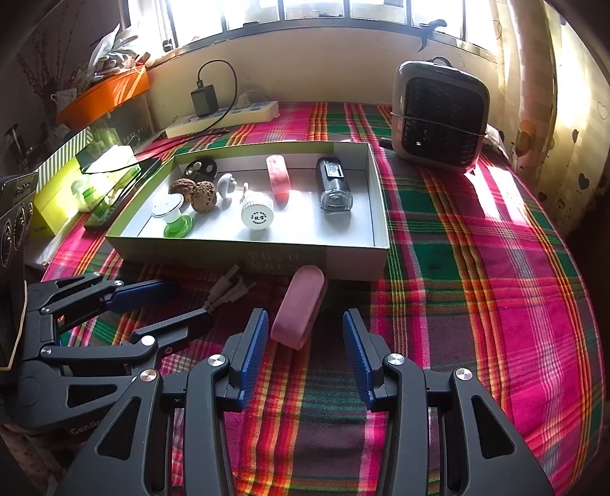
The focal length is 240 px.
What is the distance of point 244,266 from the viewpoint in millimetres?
161

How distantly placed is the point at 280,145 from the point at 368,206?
0.116 meters

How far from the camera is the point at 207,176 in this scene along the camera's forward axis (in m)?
0.242

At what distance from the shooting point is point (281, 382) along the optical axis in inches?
4.77

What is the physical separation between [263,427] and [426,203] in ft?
0.763

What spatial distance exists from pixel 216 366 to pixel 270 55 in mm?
577

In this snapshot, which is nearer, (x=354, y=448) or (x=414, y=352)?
(x=354, y=448)

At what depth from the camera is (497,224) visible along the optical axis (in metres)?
0.186

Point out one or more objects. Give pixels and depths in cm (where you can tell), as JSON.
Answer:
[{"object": "pink oblong case", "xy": [300, 305], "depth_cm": 12.4}, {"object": "open green-edged box", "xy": [228, 252], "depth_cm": 15.1}, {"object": "plugged charger", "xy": [204, 100], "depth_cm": 37.7}, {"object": "white coiled cable", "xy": [219, 290]}, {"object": "dark fan heater", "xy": [441, 118], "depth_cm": 19.2}, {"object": "green carton", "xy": [66, 192]}]

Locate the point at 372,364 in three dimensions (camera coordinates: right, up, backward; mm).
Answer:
(25, -39, -75)

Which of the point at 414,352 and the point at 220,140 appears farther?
the point at 220,140

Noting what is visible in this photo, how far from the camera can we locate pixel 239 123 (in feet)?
1.280

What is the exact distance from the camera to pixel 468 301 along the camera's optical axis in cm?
14.0

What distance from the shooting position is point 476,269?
15.6 cm

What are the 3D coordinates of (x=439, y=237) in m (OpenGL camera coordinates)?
(0.118, 0.016, -0.180)

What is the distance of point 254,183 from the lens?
0.243m

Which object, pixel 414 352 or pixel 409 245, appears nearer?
pixel 414 352

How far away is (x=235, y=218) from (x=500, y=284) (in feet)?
0.800
